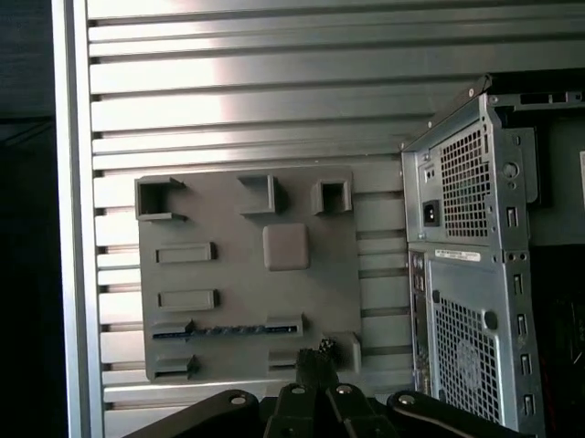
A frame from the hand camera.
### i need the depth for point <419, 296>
~13.3 in

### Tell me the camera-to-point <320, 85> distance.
~14.8 in

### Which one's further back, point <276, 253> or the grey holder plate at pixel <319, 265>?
the grey holder plate at pixel <319, 265>

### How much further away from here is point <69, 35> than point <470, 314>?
~5.5 in

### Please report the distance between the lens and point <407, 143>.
~13.7 in

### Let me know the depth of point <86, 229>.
~14.6 in

